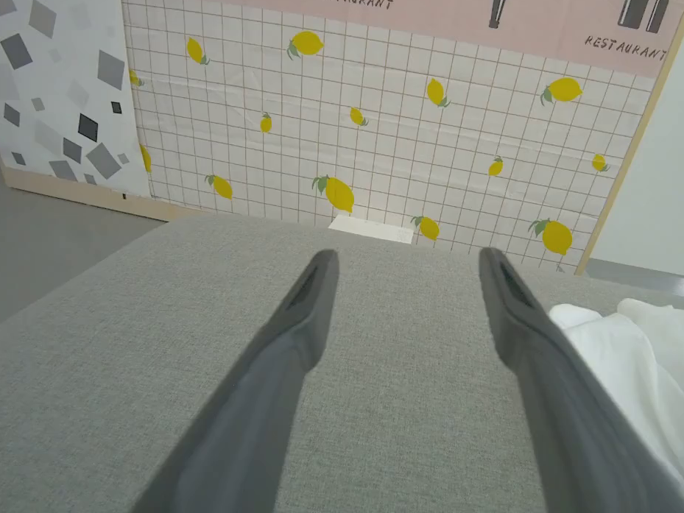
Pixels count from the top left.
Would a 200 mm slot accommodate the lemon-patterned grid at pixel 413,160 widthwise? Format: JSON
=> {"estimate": false}
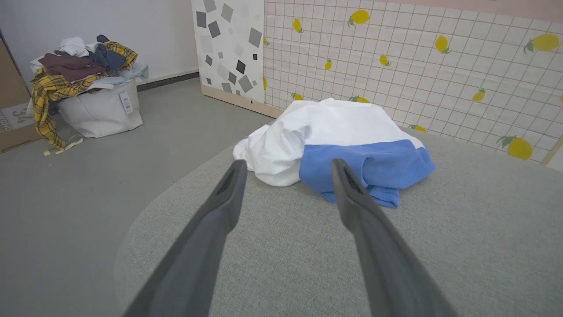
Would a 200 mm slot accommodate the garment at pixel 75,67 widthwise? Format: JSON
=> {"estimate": true}
